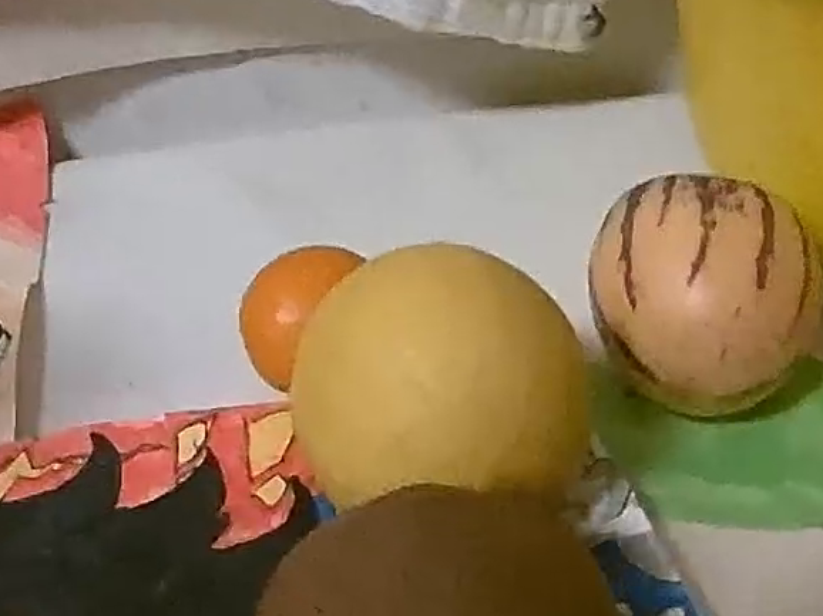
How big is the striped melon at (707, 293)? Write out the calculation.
Physical span ≈ 5.3 cm
Opposite edges: (640, 184), (771, 395)
Span in pixels = √((771 − 640)² + (395 − 184)²) = 248 px
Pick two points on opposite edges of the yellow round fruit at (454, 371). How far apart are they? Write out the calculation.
Physical span ≈ 5.3 cm
Opposite edges: (290, 380), (587, 365)
Span in pixels = √((587 − 290)² + (380 − 365)²) = 297 px
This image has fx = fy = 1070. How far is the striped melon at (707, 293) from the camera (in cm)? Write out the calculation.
Depth = focal length × physical span / span in pixels = 1070 × 5.3 / 248 = 22.9 cm
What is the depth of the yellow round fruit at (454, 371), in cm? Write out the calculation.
Depth = focal length × physical span / span in pixels = 1070 × 5.3 / 297 = 19.1 cm
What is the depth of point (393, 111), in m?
0.359
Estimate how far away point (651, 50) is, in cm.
35.4
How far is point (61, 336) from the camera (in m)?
0.273
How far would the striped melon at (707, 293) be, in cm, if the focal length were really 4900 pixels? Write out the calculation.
Depth = focal length × physical span / span in pixels = 4900 × 5.3 / 248 = 104.7 cm
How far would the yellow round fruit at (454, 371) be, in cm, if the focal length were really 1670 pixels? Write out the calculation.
Depth = focal length × physical span / span in pixels = 1670 × 5.3 / 297 = 29.8 cm
